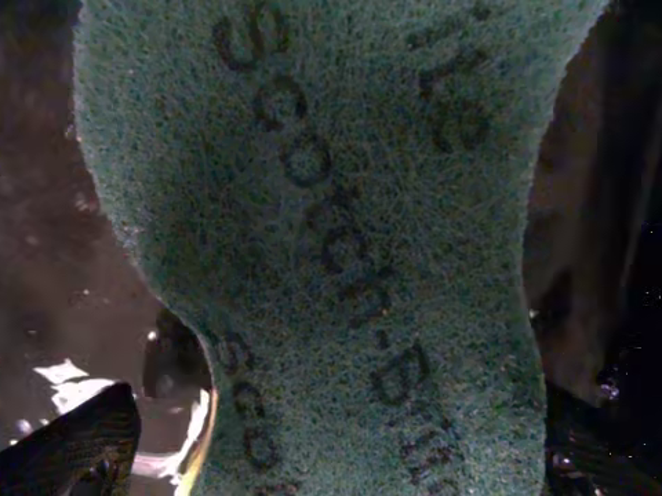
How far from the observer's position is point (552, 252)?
10.0cm

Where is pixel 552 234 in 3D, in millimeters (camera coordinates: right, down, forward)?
(49, -3, 99)

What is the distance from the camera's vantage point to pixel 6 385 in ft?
0.36

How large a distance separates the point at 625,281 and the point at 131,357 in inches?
4.61

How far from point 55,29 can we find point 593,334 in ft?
0.44

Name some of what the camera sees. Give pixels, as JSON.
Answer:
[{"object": "green scouring sponge", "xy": [333, 248]}]

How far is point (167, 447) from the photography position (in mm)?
112

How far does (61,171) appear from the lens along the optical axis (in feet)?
0.31

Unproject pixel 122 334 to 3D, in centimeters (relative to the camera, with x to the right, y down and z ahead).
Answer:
(-4.9, 2.0, 10.5)

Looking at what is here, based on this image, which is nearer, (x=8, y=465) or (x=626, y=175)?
(x=8, y=465)

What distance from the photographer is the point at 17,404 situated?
0.11 meters

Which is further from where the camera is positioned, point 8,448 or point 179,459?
point 179,459

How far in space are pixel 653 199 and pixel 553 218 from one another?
0.02 meters

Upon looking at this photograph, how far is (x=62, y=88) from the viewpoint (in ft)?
0.30

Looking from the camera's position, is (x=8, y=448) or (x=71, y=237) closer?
(x=8, y=448)

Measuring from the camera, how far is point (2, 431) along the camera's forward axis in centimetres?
11.4

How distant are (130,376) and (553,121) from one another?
0.11m

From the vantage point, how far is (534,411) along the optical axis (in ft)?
0.26
